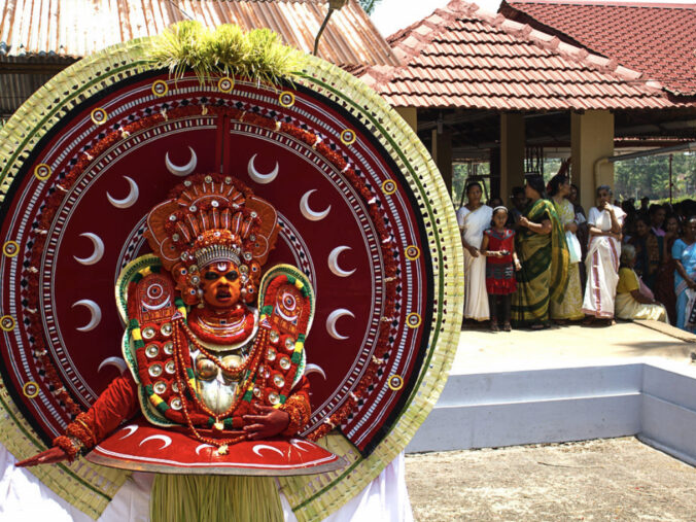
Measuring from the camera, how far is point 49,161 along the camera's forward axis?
10.00 ft

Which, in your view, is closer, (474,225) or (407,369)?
(407,369)

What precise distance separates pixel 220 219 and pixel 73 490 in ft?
3.96

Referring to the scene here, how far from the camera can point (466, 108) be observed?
893 centimetres

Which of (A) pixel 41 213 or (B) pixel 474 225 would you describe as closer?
(A) pixel 41 213

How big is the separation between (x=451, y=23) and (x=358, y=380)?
25.6ft

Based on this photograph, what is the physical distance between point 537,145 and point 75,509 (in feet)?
44.6

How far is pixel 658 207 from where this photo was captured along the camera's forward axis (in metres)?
10.2

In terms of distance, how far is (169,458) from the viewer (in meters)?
2.70

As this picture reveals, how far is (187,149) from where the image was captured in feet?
10.6

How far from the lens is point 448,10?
10346mm

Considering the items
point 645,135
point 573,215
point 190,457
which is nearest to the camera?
point 190,457

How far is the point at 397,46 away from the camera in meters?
9.59

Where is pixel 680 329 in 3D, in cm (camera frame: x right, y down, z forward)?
(346, 72, 831)

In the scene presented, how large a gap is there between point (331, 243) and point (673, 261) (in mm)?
7040

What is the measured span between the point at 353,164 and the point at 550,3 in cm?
1184

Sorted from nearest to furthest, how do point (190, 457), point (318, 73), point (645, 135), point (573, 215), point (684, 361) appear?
point (190, 457)
point (318, 73)
point (684, 361)
point (573, 215)
point (645, 135)

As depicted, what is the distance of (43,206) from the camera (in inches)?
120

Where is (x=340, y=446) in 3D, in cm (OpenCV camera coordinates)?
(-3, 78, 332)

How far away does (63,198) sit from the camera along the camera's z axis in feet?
10.2

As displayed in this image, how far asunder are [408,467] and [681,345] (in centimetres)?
363

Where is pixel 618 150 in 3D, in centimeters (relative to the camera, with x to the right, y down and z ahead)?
(686, -280, 2022)
